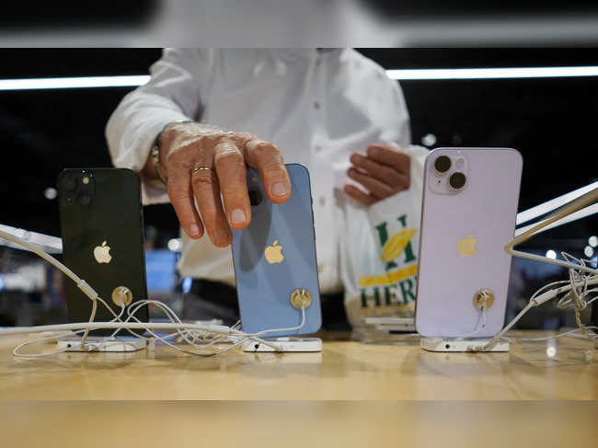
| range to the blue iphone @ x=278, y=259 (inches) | 23.7 |
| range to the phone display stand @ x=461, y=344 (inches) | 23.1 |
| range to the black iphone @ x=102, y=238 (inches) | 24.3 |
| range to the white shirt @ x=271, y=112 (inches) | 37.6 |
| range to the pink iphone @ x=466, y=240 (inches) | 23.8 |
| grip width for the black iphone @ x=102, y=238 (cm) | 6.9 |
